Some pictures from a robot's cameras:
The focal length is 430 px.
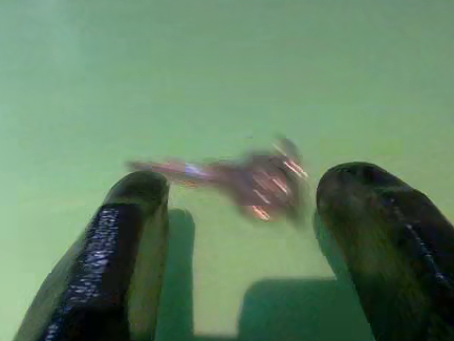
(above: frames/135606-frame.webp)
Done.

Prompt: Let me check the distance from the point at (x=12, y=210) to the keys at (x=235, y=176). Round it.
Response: approx 3 inches

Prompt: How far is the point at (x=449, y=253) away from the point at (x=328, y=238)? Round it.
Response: About 2 inches.

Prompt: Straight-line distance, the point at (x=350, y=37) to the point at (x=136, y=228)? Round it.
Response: They're about 7 inches apart.

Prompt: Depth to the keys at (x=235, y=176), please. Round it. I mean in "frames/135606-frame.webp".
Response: Its depth is about 5 inches.

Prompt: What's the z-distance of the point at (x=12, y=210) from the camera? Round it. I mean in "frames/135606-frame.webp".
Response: The point at (x=12, y=210) sits about 5 inches away.

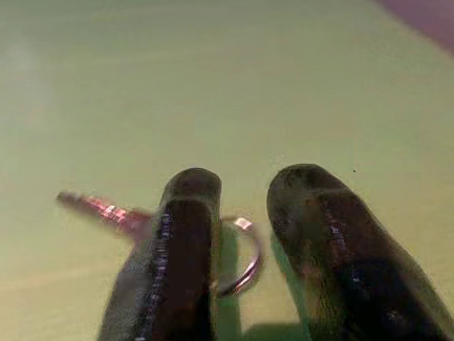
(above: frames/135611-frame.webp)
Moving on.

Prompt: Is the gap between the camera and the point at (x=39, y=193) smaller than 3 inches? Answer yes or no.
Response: No.

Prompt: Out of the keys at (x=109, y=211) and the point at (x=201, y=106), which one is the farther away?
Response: I'd go with the point at (x=201, y=106).

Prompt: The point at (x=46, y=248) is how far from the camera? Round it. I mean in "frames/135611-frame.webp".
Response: It's 5 inches away.

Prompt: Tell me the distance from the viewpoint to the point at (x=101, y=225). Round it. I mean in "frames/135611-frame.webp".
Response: 5 inches.

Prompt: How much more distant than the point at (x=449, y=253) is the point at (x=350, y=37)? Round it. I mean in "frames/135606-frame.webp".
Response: Just about 5 inches.

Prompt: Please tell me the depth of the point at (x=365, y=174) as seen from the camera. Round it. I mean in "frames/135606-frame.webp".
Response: That's 4 inches.

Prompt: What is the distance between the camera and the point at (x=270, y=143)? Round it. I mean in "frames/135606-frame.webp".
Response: It's about 6 inches away.

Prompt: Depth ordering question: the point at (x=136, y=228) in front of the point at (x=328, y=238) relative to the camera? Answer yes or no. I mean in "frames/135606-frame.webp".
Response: Yes.

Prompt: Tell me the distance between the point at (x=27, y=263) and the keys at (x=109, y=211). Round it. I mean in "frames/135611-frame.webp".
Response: About 1 inch apart.

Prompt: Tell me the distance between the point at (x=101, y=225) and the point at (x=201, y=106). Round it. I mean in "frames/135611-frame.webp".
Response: It comes to 3 inches.

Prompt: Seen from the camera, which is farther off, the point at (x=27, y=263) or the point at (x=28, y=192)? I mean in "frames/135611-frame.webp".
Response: The point at (x=28, y=192) is the farther one.

